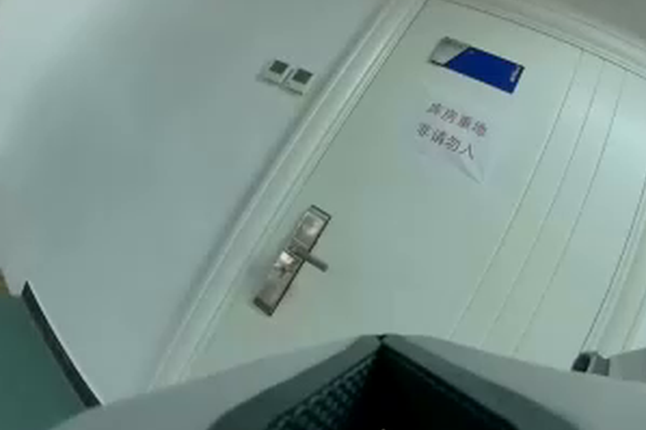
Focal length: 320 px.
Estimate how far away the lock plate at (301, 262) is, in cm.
91.9
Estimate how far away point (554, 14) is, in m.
0.981
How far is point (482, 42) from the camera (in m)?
0.997
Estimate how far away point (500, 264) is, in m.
0.796
